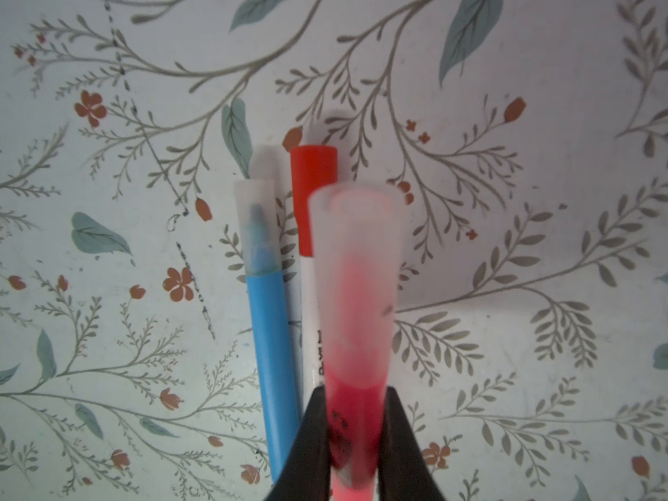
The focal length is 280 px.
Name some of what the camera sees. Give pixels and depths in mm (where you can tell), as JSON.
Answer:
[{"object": "blue pen", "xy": [267, 347], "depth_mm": 122}, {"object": "clear cap", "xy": [356, 226]}, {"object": "white pen", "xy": [309, 304], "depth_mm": 111}, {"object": "pink pen", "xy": [356, 381]}]

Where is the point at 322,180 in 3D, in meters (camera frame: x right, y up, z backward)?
(-0.004, 0.024, -0.103)

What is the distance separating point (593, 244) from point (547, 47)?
2.72 inches

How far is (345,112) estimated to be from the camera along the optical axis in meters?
0.108

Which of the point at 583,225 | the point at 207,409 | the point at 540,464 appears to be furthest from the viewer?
the point at 207,409

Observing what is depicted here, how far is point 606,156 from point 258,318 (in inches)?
5.68

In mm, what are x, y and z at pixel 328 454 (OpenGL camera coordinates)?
(-1, -50, -75)

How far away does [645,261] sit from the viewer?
96 millimetres

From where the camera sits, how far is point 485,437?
0.123 metres

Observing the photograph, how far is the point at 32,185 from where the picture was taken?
145mm

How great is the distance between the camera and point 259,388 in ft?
0.466

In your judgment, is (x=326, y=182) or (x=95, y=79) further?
(x=95, y=79)

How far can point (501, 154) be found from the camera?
0.100 m

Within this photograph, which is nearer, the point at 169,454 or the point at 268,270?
the point at 268,270

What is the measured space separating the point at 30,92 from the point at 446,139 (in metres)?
0.183

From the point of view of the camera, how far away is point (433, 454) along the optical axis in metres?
0.130

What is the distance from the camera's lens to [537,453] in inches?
4.70

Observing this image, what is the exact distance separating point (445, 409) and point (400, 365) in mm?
28
